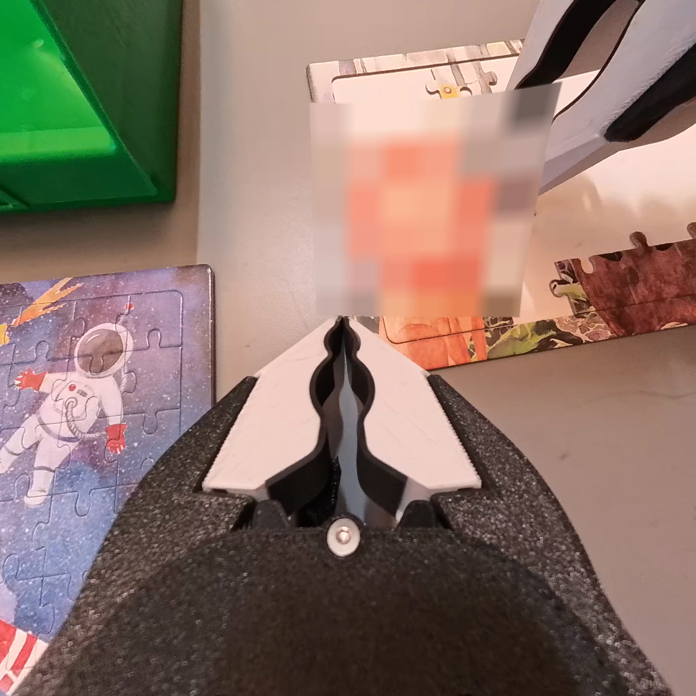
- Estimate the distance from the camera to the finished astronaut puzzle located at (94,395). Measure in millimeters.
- 140 millimetres
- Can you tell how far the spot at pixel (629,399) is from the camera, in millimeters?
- 146 millimetres
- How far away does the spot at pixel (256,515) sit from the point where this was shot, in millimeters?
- 58 millimetres
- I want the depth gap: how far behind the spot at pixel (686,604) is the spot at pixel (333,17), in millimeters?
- 84 millimetres
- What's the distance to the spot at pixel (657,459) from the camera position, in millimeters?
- 139 millimetres
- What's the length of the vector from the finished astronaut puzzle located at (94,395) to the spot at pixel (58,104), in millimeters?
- 195 millimetres
